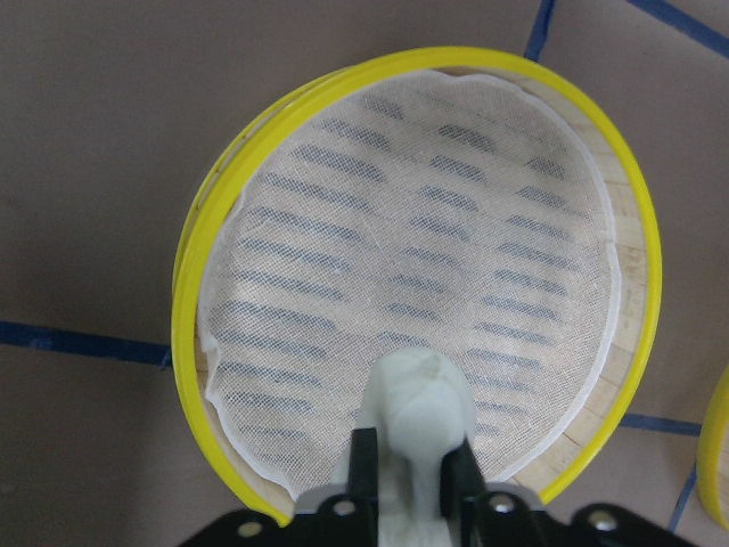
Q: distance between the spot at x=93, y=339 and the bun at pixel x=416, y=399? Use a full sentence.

The straight-line distance between the spot at x=93, y=339 and the bun at pixel x=416, y=399 is 15.4 cm.

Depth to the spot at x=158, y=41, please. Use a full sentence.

Looking through the camera, the spot at x=158, y=41 is about 21.5 cm away.

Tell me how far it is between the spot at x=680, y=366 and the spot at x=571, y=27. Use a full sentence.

Taking depth into account, the spot at x=680, y=366 and the spot at x=571, y=27 are 23.5 cm apart.

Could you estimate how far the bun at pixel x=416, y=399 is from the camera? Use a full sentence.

Measured from the camera, the bun at pixel x=416, y=399 is 16.0 cm away.

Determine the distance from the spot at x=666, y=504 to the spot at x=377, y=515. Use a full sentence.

As the crow flies, the spot at x=666, y=504 to the spot at x=377, y=515 is 36.4 cm.

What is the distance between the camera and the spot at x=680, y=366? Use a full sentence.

The image puts the spot at x=680, y=366 at a depth of 35.9 cm.

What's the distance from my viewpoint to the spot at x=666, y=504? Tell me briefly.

The spot at x=666, y=504 is at a depth of 38.9 cm.

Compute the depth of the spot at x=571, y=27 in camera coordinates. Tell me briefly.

The spot at x=571, y=27 is at a depth of 27.3 cm.

